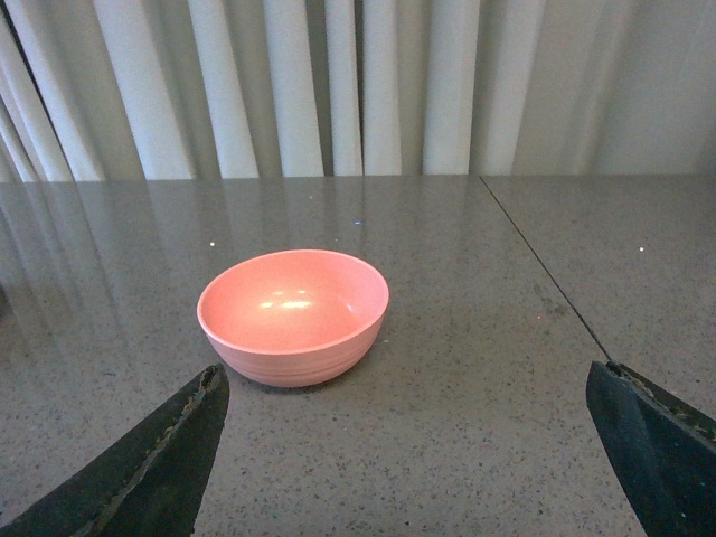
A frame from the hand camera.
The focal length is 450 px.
Is there a bowl in view?
yes
Need depth of the point at (273, 216) from the camera. Tell me briefly.
59.2 centimetres, roughly.
